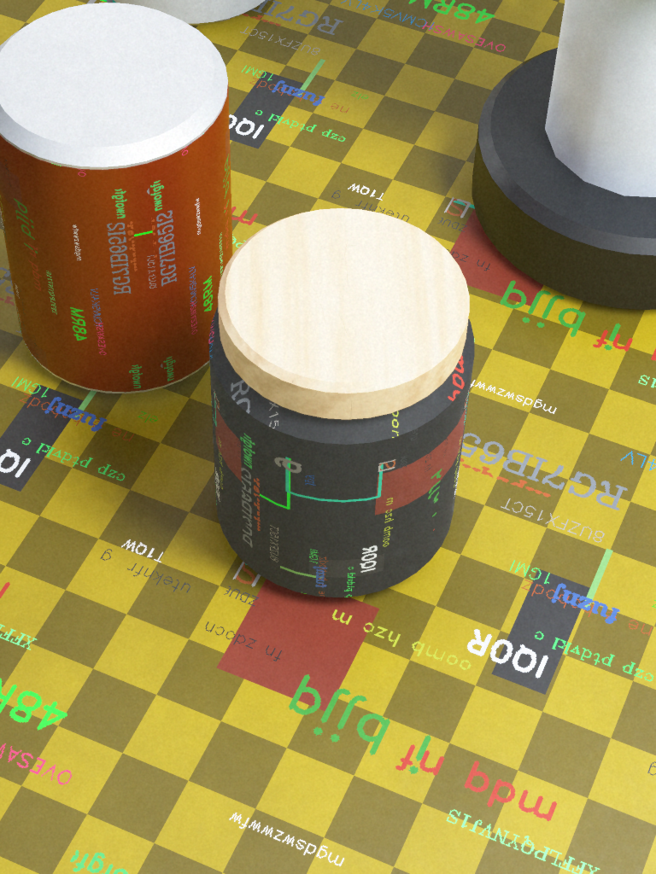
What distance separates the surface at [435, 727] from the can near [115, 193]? 18.2 centimetres
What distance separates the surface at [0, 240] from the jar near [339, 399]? 21.6 centimetres
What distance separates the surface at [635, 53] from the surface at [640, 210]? 6.1 centimetres
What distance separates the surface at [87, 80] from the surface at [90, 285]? 6.3 centimetres
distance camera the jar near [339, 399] 46.8 centimetres
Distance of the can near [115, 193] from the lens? 51.7 centimetres
